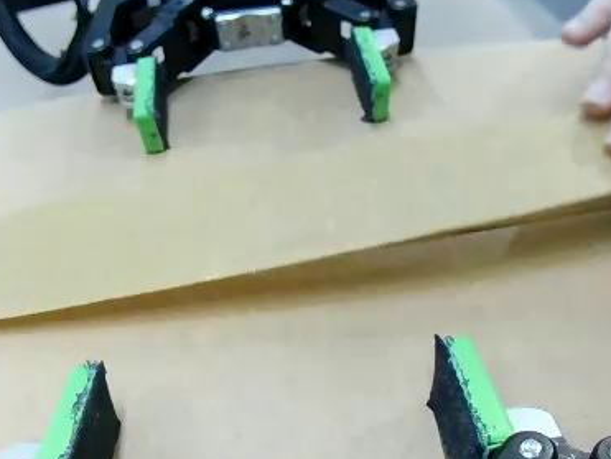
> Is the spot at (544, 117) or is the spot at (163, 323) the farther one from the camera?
The spot at (544, 117).
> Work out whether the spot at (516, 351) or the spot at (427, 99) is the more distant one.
The spot at (427, 99).
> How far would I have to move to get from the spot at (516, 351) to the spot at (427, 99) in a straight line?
12.3 cm.
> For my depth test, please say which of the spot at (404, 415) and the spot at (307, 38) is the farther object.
The spot at (307, 38).
